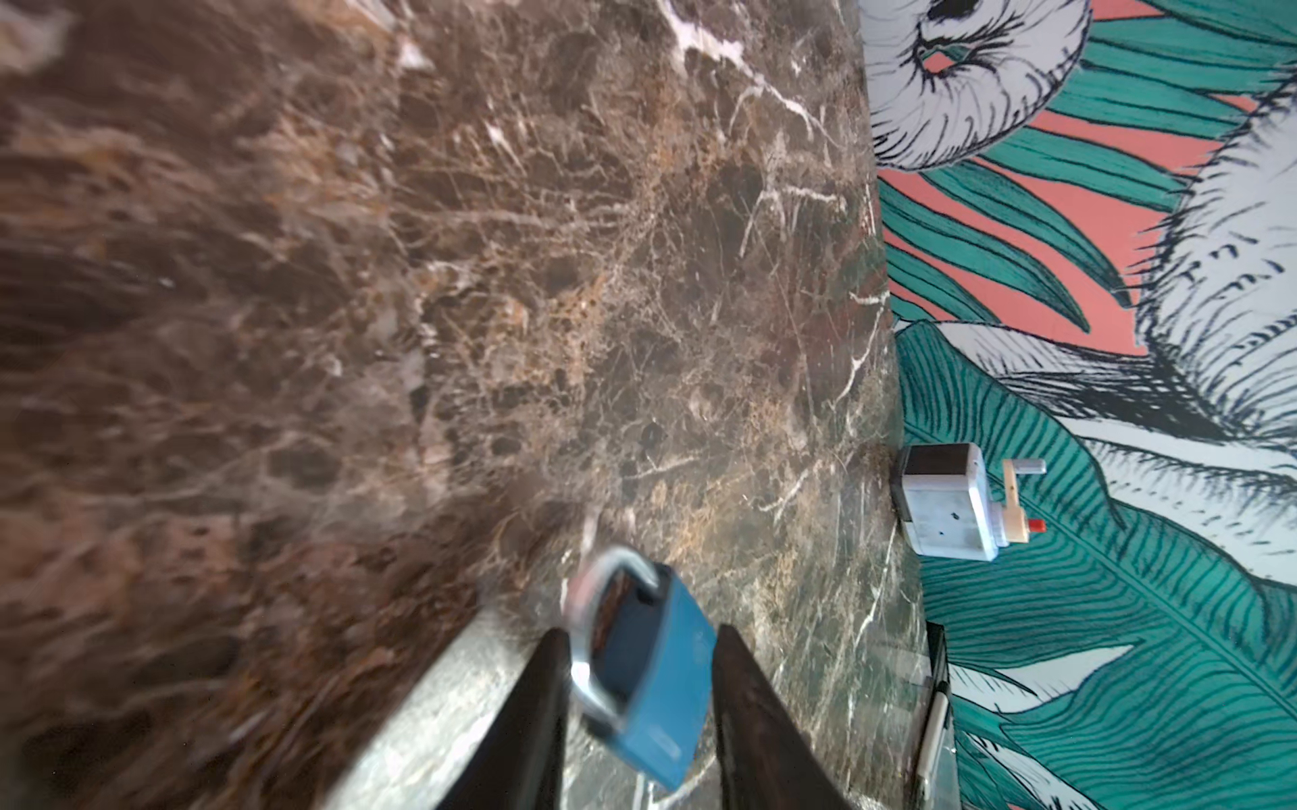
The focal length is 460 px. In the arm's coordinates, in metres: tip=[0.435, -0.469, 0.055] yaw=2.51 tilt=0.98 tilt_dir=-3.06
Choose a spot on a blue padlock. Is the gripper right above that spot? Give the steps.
Blue padlock: pixel (642, 684)
Spot straight below the gripper: (536, 616)
Gap right in the picture: about 0.020 m
Gap up in the picture: about -0.017 m
Picture right, in the arm's axes = (cos(yaw), sin(yaw)) = (cos(2.51), sin(2.51)) = (-0.807, 0.590)
Picture up, in the arm's axes = (-sin(yaw), cos(yaw)) = (-0.590, -0.807)
Move = gap right * picture right + gap up * picture up = 0.020 * (-0.807, 0.590) + (-0.017) * (-0.590, -0.807) = (-0.006, 0.026) m
New position = tip + move = (0.435, -0.469) + (-0.006, 0.026) = (0.429, -0.443) m
Distance to move = sqrt((-0.006)^2 + 0.026^2) = 0.027 m
Lined up (within 0.02 m)? 0.027 >= 0.02, so no
